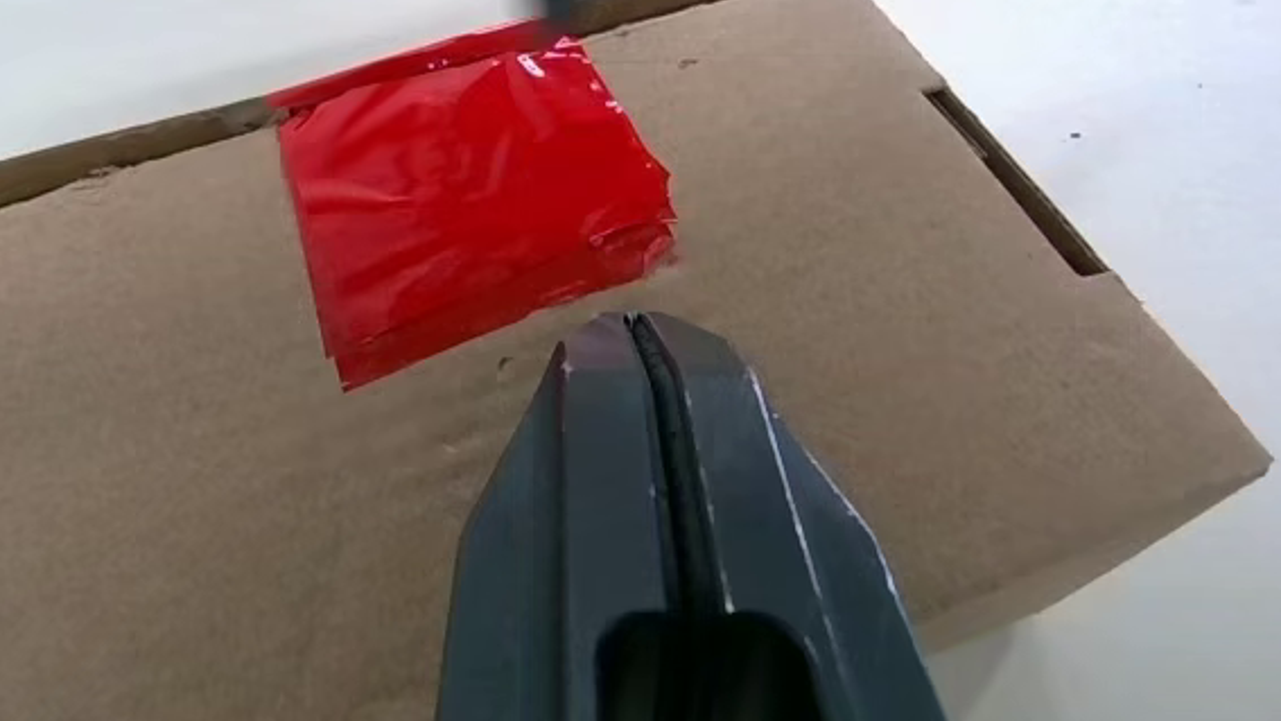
Give me the width of the red tape located at (475, 186), please. Measure in millimetres. A rough figure will do. Say it as you would aloud.
=> Forty-six millimetres
Distance from the box located at (166, 579) to the red tape located at (475, 186) in millimetres? A rough figure will do. Say it as you would aloud.
=> Fifty-eight millimetres
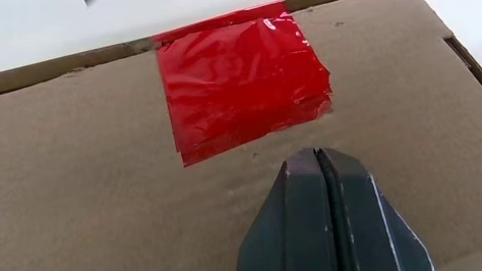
Distance from the red tape located at (244, 77) to the box located at (102, 242) in millimetres? A rough figure will do. Say it as you would aloud.
=> Fifty-nine millimetres
